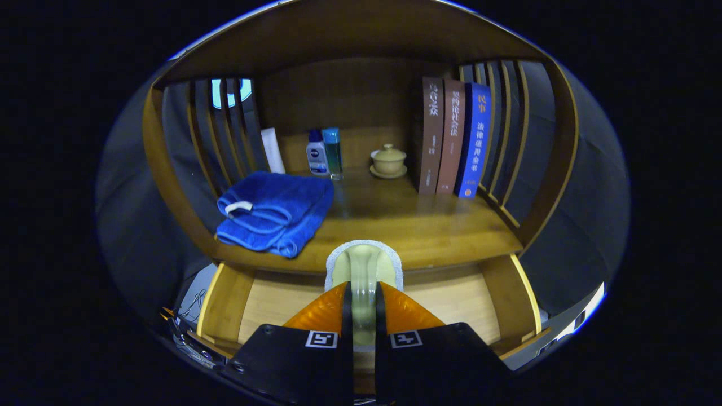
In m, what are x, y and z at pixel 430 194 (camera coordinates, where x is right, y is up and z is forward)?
(0.133, 0.038, 0.360)

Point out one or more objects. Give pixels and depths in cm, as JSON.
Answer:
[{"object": "open drawer", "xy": [271, 304], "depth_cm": 28.1}]

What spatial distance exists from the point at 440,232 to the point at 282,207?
24.0 cm

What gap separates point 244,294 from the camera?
27.6cm

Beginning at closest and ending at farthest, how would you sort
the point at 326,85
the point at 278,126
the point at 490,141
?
the point at 490,141 < the point at 326,85 < the point at 278,126

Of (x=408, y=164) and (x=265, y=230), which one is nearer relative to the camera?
(x=265, y=230)

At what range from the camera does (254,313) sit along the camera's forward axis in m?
0.258

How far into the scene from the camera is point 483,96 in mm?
204

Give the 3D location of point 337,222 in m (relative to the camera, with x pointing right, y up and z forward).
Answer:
(-0.046, -0.022, 0.305)

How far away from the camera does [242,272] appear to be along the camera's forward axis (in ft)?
0.944

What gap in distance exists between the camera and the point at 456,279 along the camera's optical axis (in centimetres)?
30.7

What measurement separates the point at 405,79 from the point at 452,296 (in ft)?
1.816

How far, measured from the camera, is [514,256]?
0.219 metres

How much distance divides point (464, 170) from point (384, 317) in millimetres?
322

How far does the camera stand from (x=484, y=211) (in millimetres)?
301

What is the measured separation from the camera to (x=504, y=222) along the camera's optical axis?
0.873 feet

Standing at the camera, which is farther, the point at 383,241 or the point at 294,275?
the point at 294,275

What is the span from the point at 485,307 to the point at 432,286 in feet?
0.411
